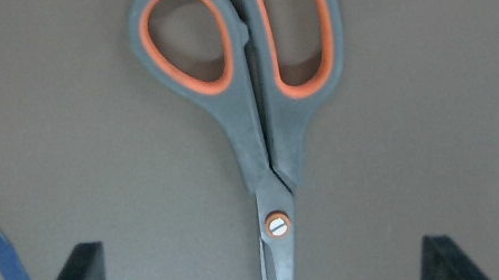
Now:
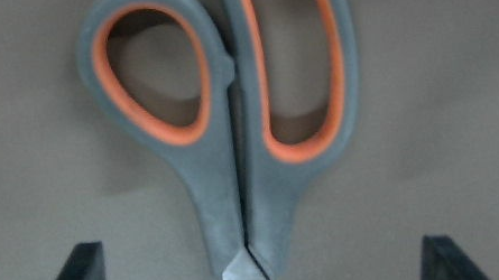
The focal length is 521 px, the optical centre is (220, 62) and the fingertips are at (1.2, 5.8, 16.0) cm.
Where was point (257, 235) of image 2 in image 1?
[278, 157]
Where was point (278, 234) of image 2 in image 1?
[295, 155]
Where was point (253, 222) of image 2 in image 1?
[275, 147]
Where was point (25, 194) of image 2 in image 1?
[95, 148]
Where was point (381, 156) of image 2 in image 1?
[367, 86]
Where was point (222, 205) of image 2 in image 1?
[250, 136]
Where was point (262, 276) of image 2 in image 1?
[286, 189]
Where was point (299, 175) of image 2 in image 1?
[306, 107]
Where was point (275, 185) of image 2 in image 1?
[288, 117]
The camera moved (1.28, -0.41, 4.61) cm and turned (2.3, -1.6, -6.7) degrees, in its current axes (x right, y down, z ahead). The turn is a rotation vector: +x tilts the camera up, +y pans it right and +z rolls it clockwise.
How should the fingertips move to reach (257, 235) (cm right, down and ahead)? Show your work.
Match in image 1: (278, 157)
Lens distortion: small
Corrected for the turn = (278, 157) rotated by (-2.3, 1.6, 6.7) degrees = (280, 186)
Disparity in y = 186 - 235 = -49 px
Pixels from centre = 186 - 62 = 124 px
Depth = (focal length * move down - pixels from centre * move ahead) / disparity = (521 * (-0.41) - 124 * 4.61) / (-49) = (-213.61 - 571.64) / (-49) = -785.25 / (-49) = 16.0 cm
Right of the camera = (x - centre x) * depth / focal length = (257 - 220) * 16.0 / 521 = 1.1 cm
Down from the camera = (y - centre y) * depth / focal length = (235 - 62) * 16.0 / 521 = 5.3 cm
From the fingertips = (right, down, depth) - fingertips = (1.1, 5.3, 16.0) - (1.2, 5.8, 16.0) = (-0.1, -0.5, 0.0) cm
Between the fingers? yes
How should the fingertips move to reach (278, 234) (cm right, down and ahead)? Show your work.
Match in image 1: (295, 155)
Lens distortion: small
Corrected for the turn = (295, 155) rotated by (-2.3, 1.6, 6.7) degrees = (298, 186)
Disparity in y = 186 - 234 = -48 px
Pixels from centre = 186 - 62 = 124 px
Depth = (focal length * move down - pixels from centre * move ahead) / disparity = (521 * (-0.41) - 124 * 4.61) / (-48) = (-213.61 - 571.64) / (-48) = -785.25 / (-48) = 16.4 cm
Right of the camera = (x - centre x) * depth / focal length = (278 - 220) * 16.4 / 521 = 1.8 cm
Down from the camera = (y - centre y) * depth / focal length = (234 - 62) * 16.4 / 521 = 5.4 cm
From the fingertips = (right, down, depth) - fingertips = (1.8, 5.4, 16.4) - (1.2, 5.8, 16.0) = (0.6, -0.4, 0.4) cm
Between the fingers? yes
